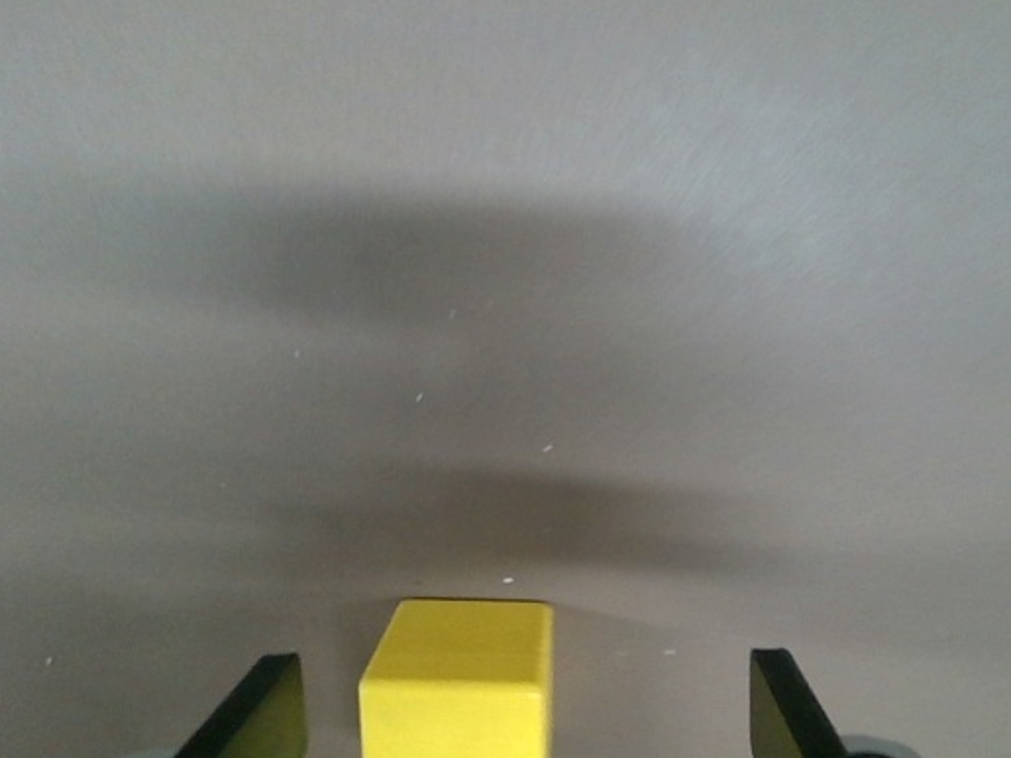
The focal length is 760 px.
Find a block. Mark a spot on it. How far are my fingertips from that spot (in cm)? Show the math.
Where the fingertips would meet: pixel (528, 668), depth ≈ 16.4 cm
Block: pixel (458, 678), depth ≈ 21.0 cm
Forward = object depth − fingertip depth = 21.0 − 16.4 = 4.6 cm
Right of the fingertips ≈ -2.2 cm
Down from the fingertips ≈ 2.0 cm
Total distance = √(forward² + right² + down²) = √(4.6² + (-2.2)² + 2.0²) = 5.5 cm
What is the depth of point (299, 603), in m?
0.255
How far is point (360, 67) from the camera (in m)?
0.218
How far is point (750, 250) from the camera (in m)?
0.226
